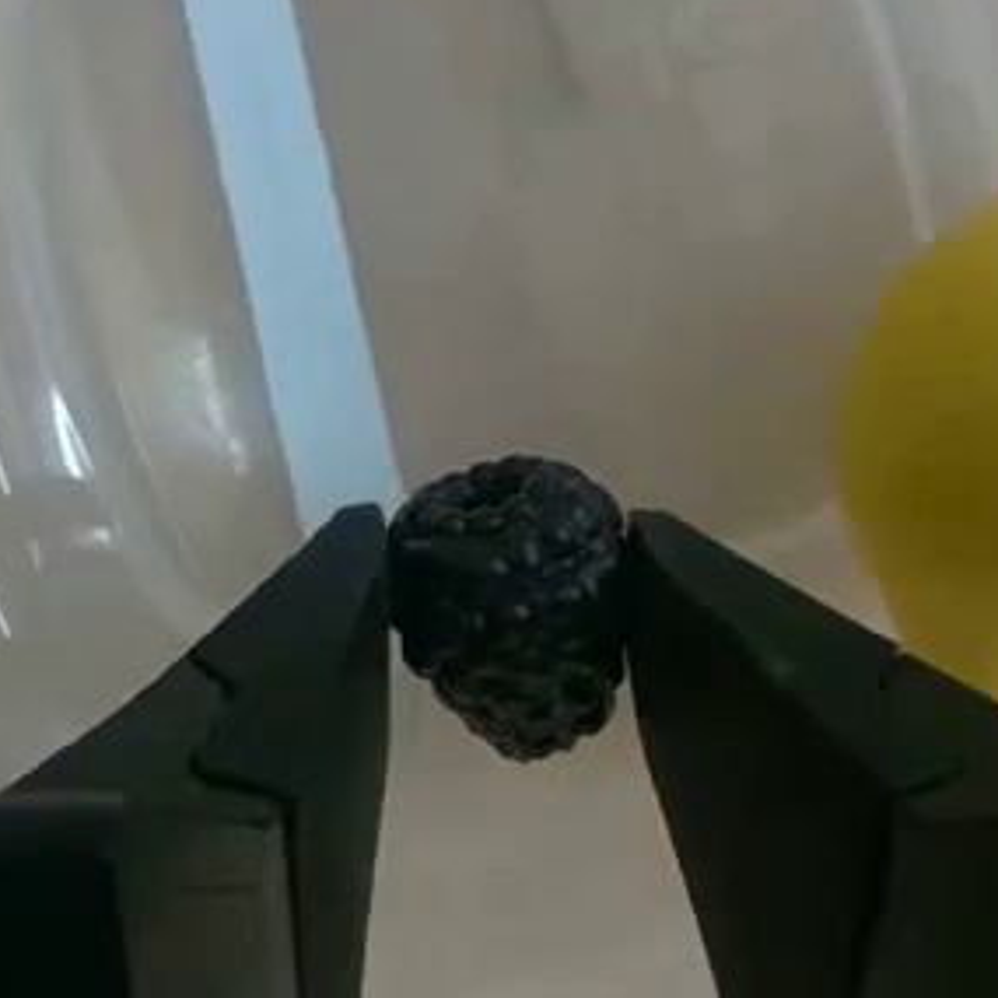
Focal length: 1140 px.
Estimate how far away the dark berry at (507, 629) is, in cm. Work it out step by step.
Physical span ≈ 2.7 cm
Opposite edges: (507, 456), (507, 758)
Span in pixels = 758 - 456 = 302 px
Depth = focal length · physical span / span in pixels = 1140 · 2.7 / 302 = 10.2 cm
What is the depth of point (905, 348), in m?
0.11
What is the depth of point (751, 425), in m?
0.14
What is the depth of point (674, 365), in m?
0.14
